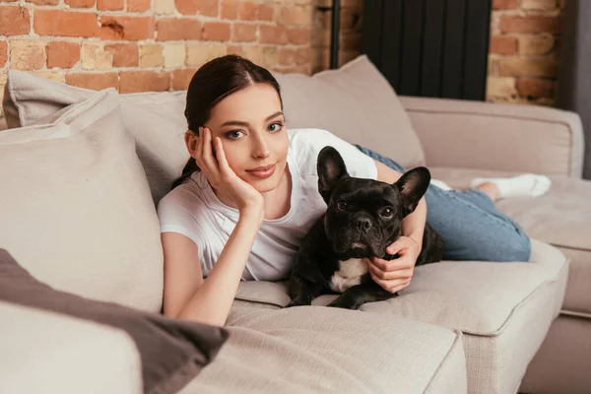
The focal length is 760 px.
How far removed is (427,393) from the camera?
4.13 ft

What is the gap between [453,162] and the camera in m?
3.31

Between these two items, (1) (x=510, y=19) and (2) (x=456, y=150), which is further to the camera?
(1) (x=510, y=19)

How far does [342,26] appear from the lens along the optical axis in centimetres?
420

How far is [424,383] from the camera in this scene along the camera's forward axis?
126 centimetres

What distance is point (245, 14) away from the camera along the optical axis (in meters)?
3.20

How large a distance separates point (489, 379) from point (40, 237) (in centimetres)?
96

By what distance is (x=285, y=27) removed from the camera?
3582 millimetres

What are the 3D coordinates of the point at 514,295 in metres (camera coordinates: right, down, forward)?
(0.51, 0.23, 1.78)

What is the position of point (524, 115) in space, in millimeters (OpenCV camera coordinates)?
(979, -347, 3234)

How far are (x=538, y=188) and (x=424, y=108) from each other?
707 mm

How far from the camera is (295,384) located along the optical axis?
3.58 ft

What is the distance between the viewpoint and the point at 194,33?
2.86 metres

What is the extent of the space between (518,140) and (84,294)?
2417mm

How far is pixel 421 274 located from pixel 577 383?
783 millimetres

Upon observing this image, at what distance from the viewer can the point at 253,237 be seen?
1.52 m

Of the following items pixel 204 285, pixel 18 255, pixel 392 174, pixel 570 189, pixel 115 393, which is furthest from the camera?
pixel 570 189

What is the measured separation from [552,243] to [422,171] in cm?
83

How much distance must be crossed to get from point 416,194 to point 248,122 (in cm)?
45

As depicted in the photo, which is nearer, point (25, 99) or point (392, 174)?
point (25, 99)

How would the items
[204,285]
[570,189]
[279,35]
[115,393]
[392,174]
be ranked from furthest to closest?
[279,35], [570,189], [392,174], [204,285], [115,393]

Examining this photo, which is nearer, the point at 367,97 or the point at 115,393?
the point at 115,393

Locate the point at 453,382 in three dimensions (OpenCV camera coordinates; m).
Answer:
(0.29, 0.34, 1.38)
